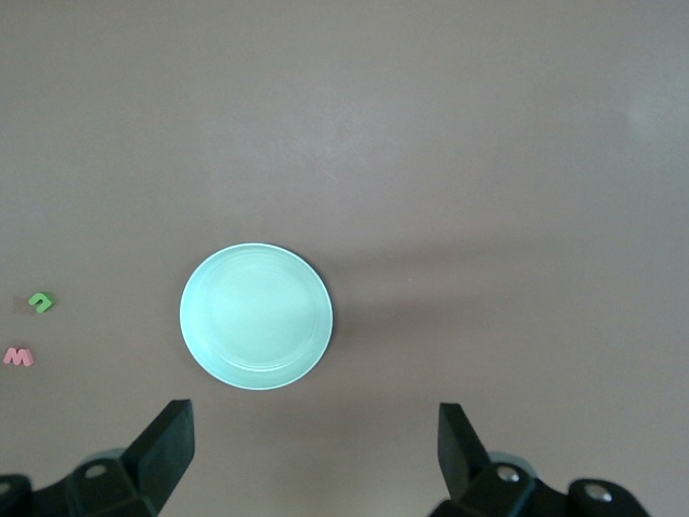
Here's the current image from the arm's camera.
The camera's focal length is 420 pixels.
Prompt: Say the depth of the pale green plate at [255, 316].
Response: 561 millimeters

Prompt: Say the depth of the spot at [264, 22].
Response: 506 millimeters

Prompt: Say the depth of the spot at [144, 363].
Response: 577 millimeters

